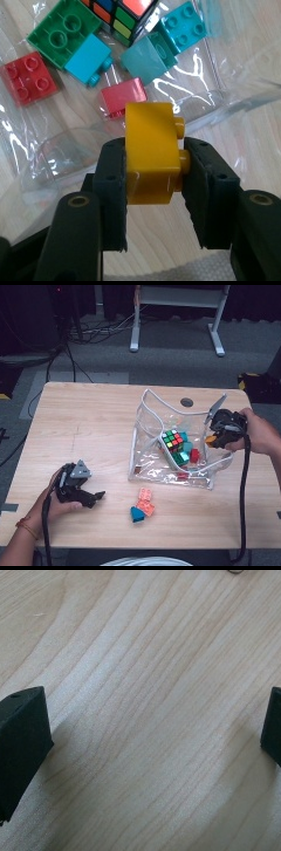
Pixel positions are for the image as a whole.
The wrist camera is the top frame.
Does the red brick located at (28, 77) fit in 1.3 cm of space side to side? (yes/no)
no
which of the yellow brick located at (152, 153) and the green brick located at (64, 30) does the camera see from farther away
green brick
